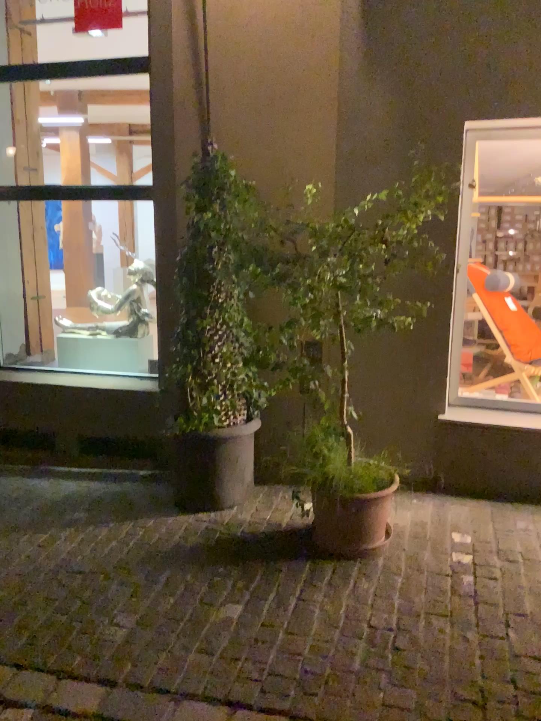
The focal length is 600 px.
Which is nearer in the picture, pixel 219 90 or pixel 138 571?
pixel 138 571

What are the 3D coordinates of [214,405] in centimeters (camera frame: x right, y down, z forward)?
(-32, 31, 349)

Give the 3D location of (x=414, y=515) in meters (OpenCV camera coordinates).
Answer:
(0.82, 0.92, 3.40)

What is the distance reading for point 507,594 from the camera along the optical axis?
2.70 m

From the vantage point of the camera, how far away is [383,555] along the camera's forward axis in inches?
119

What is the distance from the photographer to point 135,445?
452cm

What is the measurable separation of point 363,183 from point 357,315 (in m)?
1.47

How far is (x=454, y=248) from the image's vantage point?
11.2 ft

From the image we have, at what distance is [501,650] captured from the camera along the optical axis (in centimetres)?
235

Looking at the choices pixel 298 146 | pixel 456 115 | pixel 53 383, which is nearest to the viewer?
pixel 456 115

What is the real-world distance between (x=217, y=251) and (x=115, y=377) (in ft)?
5.23

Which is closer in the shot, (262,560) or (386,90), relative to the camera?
(262,560)

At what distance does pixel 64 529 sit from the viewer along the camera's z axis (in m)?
3.40

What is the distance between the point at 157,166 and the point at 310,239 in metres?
1.90

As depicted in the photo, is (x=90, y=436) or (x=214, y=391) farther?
(x=90, y=436)

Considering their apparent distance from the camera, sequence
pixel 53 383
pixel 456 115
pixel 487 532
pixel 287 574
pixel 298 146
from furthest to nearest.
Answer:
pixel 53 383 > pixel 298 146 > pixel 456 115 > pixel 487 532 > pixel 287 574

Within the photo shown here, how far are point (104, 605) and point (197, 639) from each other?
51 centimetres

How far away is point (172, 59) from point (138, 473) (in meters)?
2.76

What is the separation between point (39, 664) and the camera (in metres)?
2.35

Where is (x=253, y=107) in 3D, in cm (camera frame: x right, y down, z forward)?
(-10, -155, 378)

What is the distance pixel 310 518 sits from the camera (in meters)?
3.07

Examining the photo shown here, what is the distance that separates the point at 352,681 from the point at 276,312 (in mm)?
1821

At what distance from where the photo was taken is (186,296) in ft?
11.5
